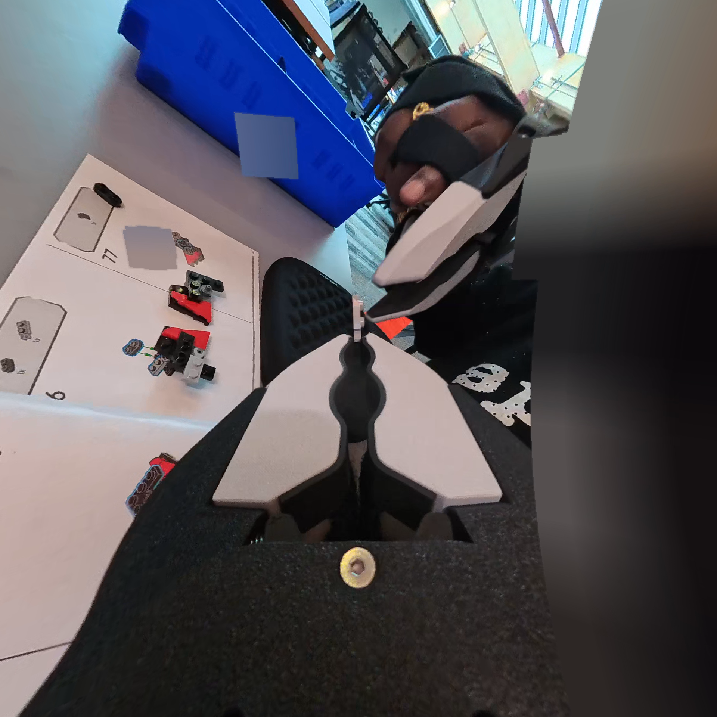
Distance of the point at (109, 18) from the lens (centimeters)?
Looks like 30.6 cm.
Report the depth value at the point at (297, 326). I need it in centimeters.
Maybe 24.4 cm.
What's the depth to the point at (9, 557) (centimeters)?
Close to 9.9 cm.
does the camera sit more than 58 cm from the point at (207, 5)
no
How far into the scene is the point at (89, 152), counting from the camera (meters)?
Estimated at 0.205 m.
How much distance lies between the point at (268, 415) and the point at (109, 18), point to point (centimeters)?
My estimate is 48.2 cm.
